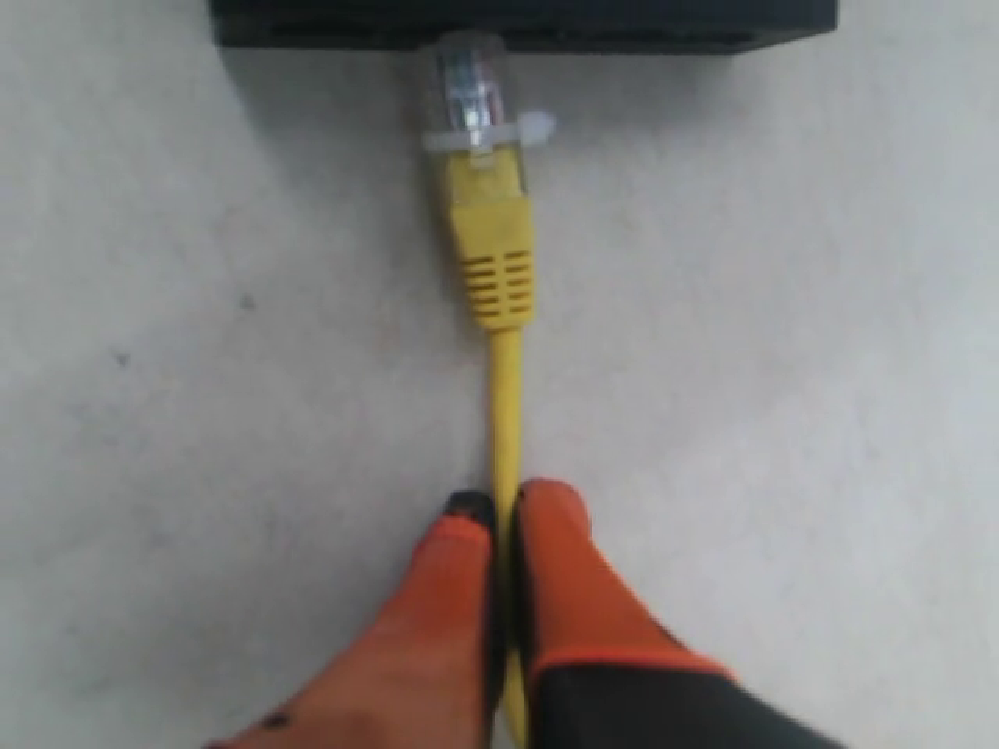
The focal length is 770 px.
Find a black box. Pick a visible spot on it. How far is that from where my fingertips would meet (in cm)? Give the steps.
Where the fingertips would meet: at (507, 557), depth ≈ 12.0 cm
Black box: at (667, 27), depth ≈ 10.2 cm
Forward = object depth − fingertip depth = 10.2 − 12.0 = -1.8 cm
Right of the fingertips ≈ 2.1 cm
Down from the fingertips ≈ -7.5 cm
Distance = √(forward² + right² + down²) = √((-1.8)² + 2.1² + (-7.5)²) = 8.0 cm
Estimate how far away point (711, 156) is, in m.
0.138
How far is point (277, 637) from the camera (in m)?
0.126
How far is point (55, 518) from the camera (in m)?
0.112
